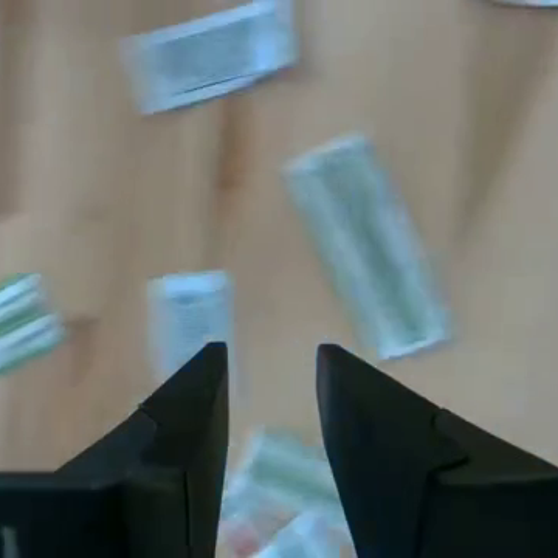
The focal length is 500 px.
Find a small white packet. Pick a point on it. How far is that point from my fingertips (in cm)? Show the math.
Where the fingertips would meet: at (278, 370), depth ≈ 11.0 cm
Small white packet: at (205, 56), depth ≈ 19.9 cm
Forward = object depth - fingertip depth = 19.9 - 11.0 = 8.9 cm
Right of the fingertips ≈ -2.1 cm
Down from the fingertips ≈ -10.9 cm
Distance = sqrt(forward^2 + right^2 + down^2) = sqrt(8.9^2 + (-2.1)^2 + (-10.9)^2) = 14.2 cm
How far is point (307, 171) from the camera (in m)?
0.199
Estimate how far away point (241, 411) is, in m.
0.221
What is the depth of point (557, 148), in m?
0.181
